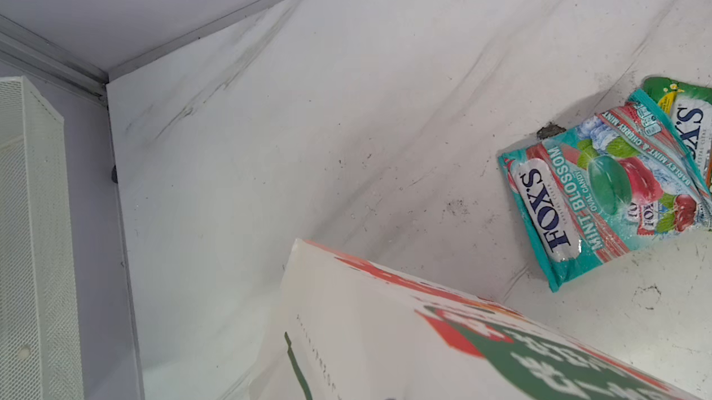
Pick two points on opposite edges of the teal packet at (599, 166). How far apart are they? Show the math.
True size ≈ 11.6 cm
Edges: (582, 122), (632, 250)
Apparent size = √((632 - 582)² + (250 - 122)²) = 137 px
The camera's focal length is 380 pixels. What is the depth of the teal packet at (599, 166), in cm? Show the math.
Depth = focal length · true size / apparent size = 380 · 11.6 / 137 = 32.2 cm
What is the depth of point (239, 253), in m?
0.448
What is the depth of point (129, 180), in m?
0.497
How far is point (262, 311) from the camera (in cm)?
43.0
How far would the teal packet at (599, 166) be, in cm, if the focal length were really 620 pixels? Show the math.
Depth = focal length · true size / apparent size = 620 · 11.6 / 137 = 52.5 cm
